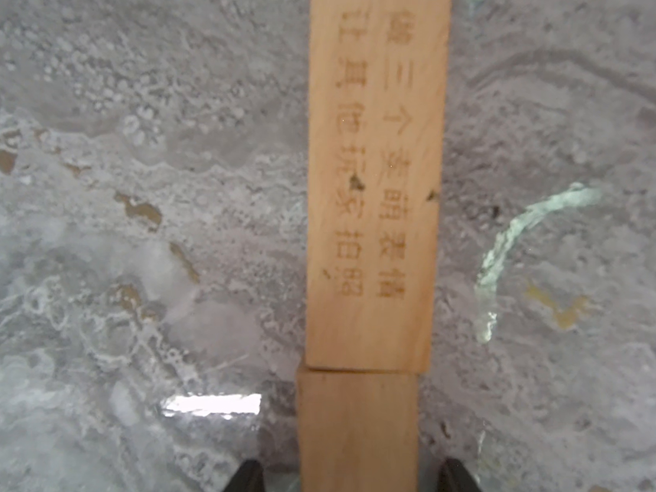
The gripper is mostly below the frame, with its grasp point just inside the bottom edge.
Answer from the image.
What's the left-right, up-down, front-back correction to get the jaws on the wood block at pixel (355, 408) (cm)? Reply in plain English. To get to the wood block at pixel (355, 408): 0.1 cm to the right, 2.6 cm up and 0.3 cm back.
